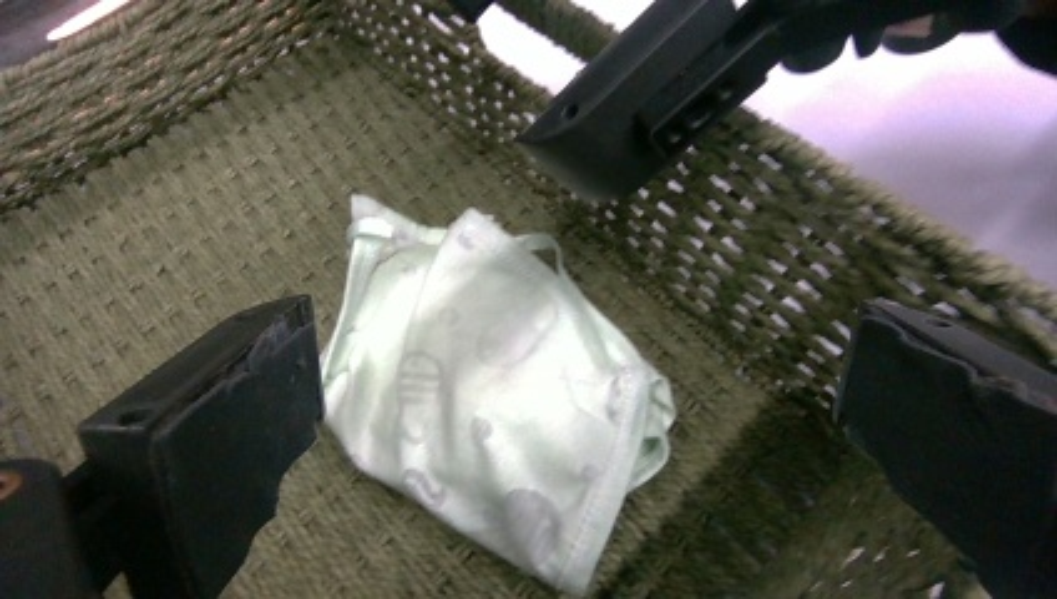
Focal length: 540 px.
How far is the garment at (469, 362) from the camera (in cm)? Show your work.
True size ≈ 14.5 cm
Edges: (348, 288), (652, 475)
Apparent size = √((652 − 348)² + (475 − 288)²) = 357 px
Depth = focal length × true size ÷ apparent size = 540 × 14.5 ÷ 357 = 21.9 cm
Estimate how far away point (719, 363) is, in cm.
24.0
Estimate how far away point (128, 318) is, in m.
0.26
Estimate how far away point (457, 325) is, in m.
0.22
